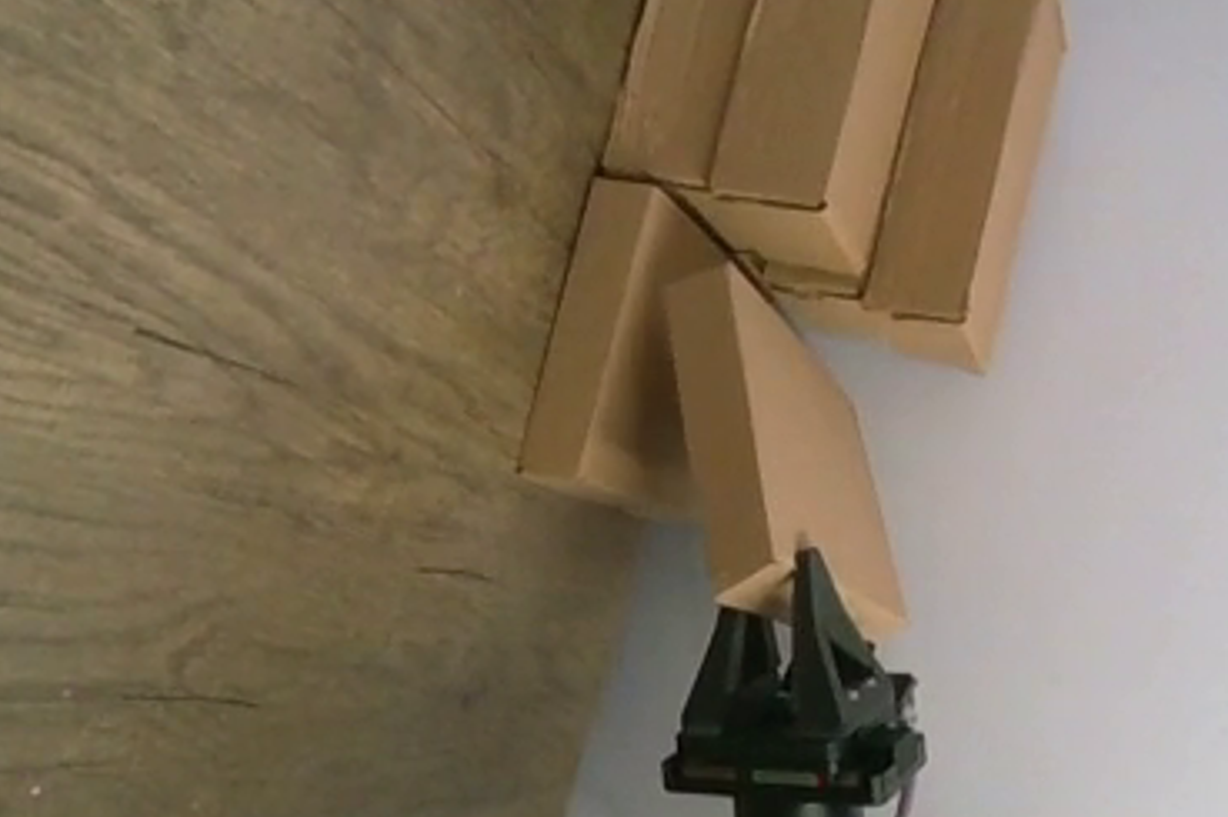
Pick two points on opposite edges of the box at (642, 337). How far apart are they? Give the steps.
Real size ≈ 13.7 cm
Endpoints: (601, 501), (676, 204)
Size in pixels = √((676 - 601)² + (501 - 204)²) = 306 px
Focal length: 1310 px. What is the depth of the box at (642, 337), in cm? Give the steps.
Depth = focal length × real size / size in pixels = 1310 × 13.7 / 306 = 58.7 cm
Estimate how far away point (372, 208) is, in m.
0.437
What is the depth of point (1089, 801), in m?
0.707
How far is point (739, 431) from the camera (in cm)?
54.4
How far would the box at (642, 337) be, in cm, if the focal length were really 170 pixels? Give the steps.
Depth = focal length × real size / size in pixels = 170 × 13.7 / 306 = 7.6 cm
